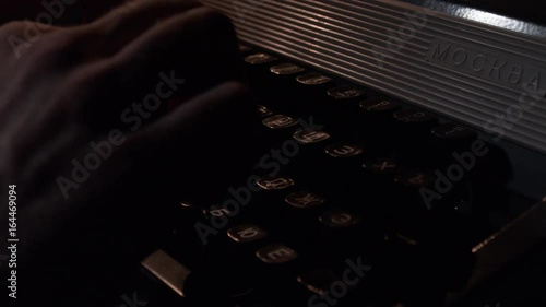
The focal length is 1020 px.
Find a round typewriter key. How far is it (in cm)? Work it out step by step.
Position in the image: (276, 254)
Edge pixels: (256, 255), (297, 254)
Size in pixels = √((297 - 256)² + (255 - 254)²) = 41 px
Actual size ≈ 1.3 cm
Depth = focal length · actual size / size in pixels = 1020 · 1.3 / 41 = 32.3 cm
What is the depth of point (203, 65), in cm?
30.0
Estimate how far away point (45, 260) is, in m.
0.30
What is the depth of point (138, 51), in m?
0.30
